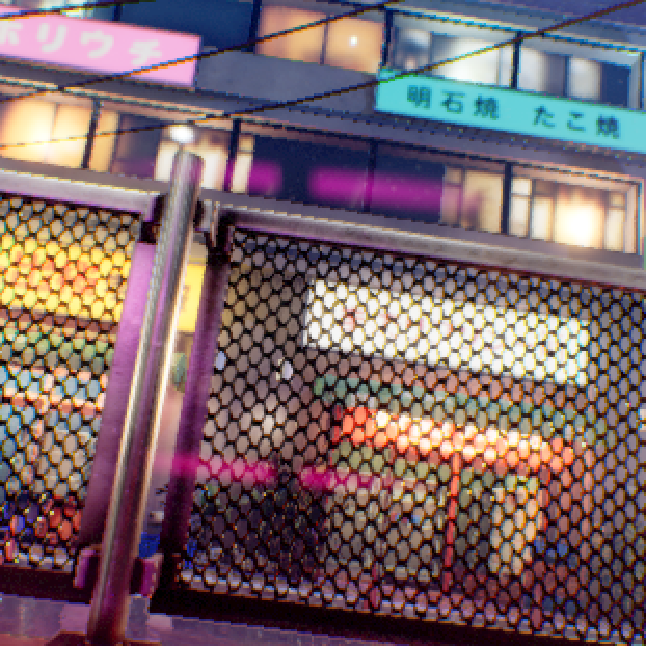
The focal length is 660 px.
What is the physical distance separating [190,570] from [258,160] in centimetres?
804

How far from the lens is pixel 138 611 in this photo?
7636 millimetres

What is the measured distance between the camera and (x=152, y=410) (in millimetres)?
1642

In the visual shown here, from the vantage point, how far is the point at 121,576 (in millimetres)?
1541

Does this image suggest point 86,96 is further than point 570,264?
Yes

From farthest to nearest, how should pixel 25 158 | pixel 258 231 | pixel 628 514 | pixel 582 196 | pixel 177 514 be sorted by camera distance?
pixel 582 196, pixel 25 158, pixel 628 514, pixel 258 231, pixel 177 514

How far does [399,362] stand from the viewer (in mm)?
12583

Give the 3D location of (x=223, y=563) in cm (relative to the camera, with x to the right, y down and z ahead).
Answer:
(-176, 421, 1133)

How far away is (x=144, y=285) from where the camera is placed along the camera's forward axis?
192 centimetres

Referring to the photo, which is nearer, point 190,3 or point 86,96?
point 86,96

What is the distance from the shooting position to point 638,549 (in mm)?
11444

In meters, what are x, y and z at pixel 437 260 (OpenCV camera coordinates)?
(0.34, -0.19, 2.04)

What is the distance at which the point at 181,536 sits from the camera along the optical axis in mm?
1772

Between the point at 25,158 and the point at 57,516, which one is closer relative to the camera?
the point at 57,516

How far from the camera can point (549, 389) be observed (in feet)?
43.1

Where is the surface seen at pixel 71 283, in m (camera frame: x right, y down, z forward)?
(-0.74, -0.11, 1.93)

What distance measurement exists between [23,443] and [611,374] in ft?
40.1

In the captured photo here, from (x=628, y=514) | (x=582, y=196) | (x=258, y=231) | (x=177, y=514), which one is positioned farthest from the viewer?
(x=582, y=196)

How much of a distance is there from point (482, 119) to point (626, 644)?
1299 centimetres

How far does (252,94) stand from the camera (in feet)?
43.5

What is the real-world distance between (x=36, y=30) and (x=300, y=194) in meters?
6.00

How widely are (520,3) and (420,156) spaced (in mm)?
3951

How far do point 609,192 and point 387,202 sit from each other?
4.74 meters
